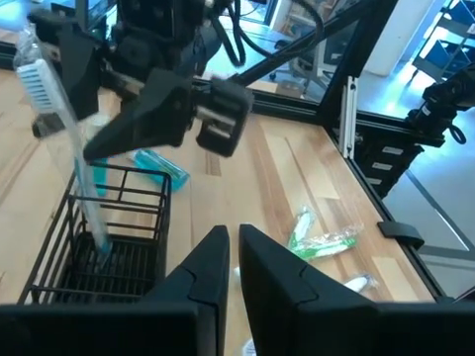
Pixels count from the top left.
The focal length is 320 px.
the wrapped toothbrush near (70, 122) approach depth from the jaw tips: 3.7 in
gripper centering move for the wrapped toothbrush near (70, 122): 3.6 in to the left / 0.9 in up
